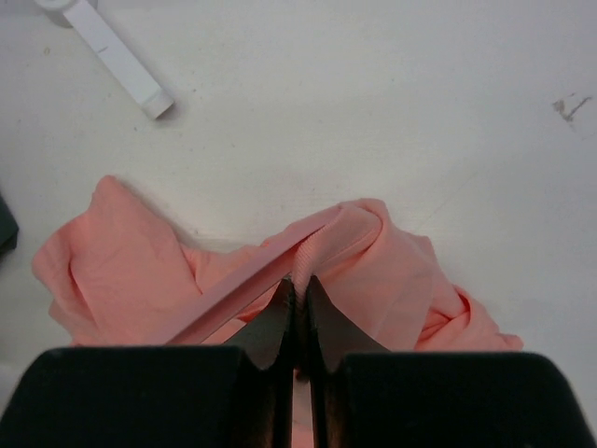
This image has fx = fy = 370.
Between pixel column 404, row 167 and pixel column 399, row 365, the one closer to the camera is pixel column 399, row 365.
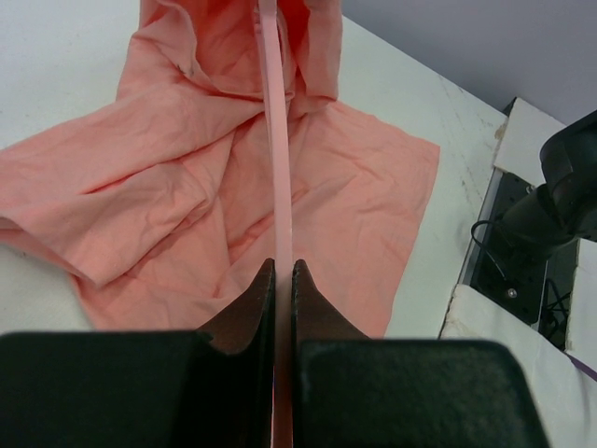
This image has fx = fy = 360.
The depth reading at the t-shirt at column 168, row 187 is 0.28m.
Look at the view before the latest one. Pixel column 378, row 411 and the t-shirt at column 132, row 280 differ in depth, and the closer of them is pixel column 378, row 411.
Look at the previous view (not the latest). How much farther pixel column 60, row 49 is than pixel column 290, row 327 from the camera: 0.31m.
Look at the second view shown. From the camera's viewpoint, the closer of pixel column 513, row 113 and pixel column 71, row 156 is pixel column 71, row 156.
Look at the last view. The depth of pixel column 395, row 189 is 0.40m.
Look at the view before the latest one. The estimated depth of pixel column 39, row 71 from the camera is 0.40m.
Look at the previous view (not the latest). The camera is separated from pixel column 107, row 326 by 0.31m.
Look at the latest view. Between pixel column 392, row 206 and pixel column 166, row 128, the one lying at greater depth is pixel column 392, row 206.
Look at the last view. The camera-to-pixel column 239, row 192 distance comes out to 0.32m.
